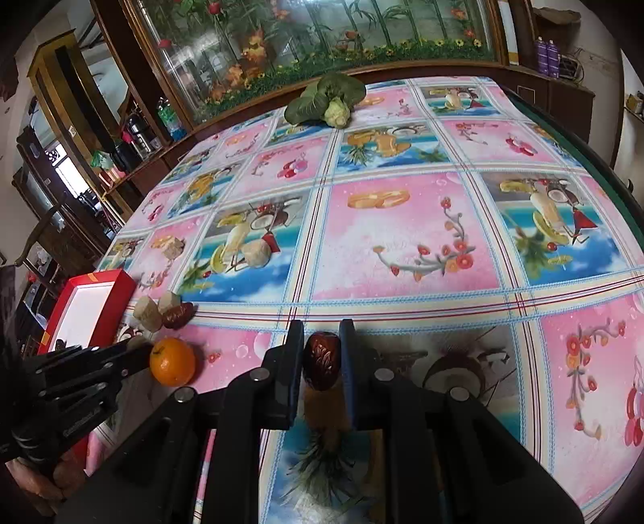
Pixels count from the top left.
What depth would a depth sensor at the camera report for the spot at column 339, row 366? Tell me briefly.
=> It's roughly 104 mm from the lens.
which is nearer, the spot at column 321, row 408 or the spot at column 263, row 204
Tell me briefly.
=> The spot at column 321, row 408 is nearer the lens.
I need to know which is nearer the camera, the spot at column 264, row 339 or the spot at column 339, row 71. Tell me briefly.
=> the spot at column 264, row 339
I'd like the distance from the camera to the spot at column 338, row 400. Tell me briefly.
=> 114 mm.
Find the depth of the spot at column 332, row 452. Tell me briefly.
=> Maybe 96 mm.
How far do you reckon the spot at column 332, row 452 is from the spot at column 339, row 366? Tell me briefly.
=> roughly 48 mm
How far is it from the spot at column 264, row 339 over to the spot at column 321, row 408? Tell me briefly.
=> roughly 59 mm
